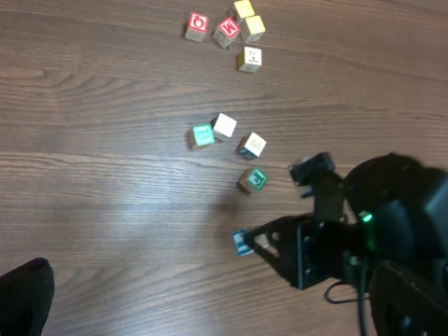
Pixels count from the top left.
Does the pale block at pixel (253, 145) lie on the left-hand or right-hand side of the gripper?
right
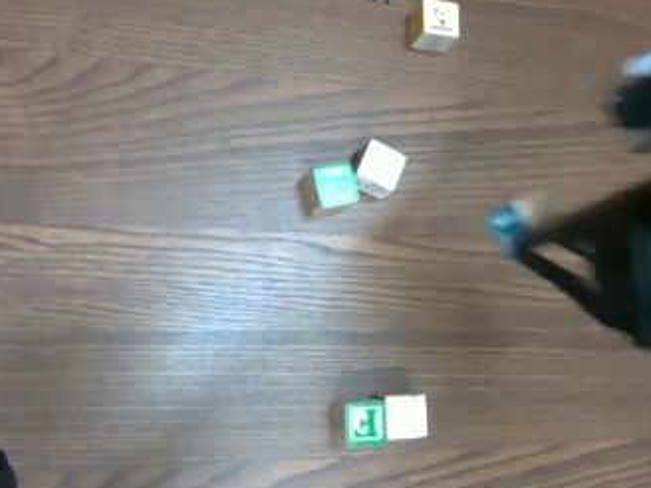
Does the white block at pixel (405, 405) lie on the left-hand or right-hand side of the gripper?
right
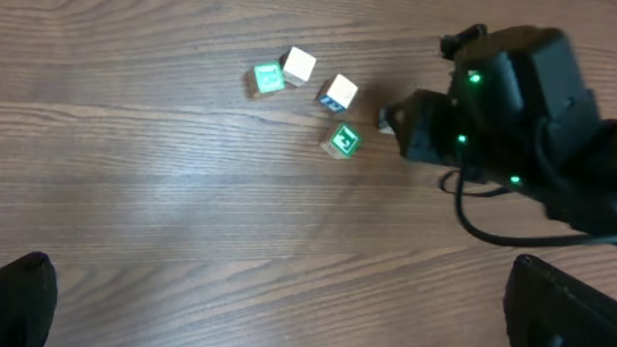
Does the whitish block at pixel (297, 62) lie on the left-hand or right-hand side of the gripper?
right
